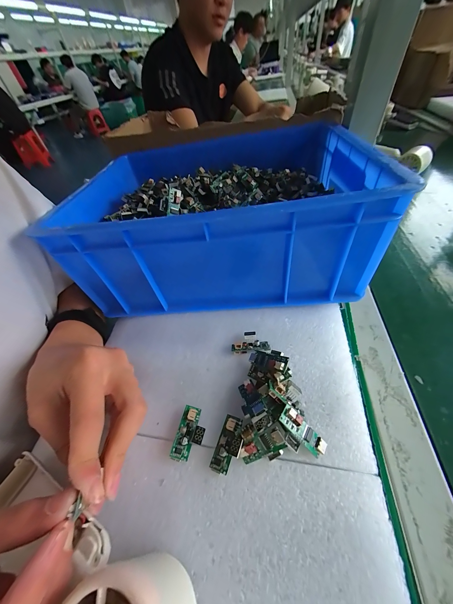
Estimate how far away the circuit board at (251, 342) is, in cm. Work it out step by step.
Edges: (231, 348), (269, 345)
Physical size ≈ 4.0 cm
Apparent size = √((269 - 231)² + (348 - 345)²) = 38 px
Focal length ≈ 220 px
Depth = focal length · physical size / apparent size = 220 · 4.0 / 38 = 23.2 cm
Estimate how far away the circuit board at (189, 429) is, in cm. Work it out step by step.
Edges: (197, 408), (179, 461)
Physical size ≈ 4.5 cm
Apparent size = √((197 - 179)² + (461 - 408)²) = 56 px
Depth = focal length · physical size / apparent size = 220 · 4.5 / 56 = 17.7 cm
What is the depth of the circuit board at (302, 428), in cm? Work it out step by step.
Edges: (283, 410), (324, 453)
Physical size ≈ 4.4 cm
Apparent size = √((324 - 283)² + (453 - 410)²) = 59 px
Depth = focal length · physical size / apparent size = 220 · 4.4 / 59 = 16.4 cm
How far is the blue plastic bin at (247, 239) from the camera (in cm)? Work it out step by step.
Edges: (27, 232), (407, 207)
Physical size ≈ 51.8 cm
Apparent size = √((407 - 27)² + (232 - 207)²) = 381 px
Depth = focal length · physical size / apparent size = 220 · 51.8 / 381 = 29.9 cm
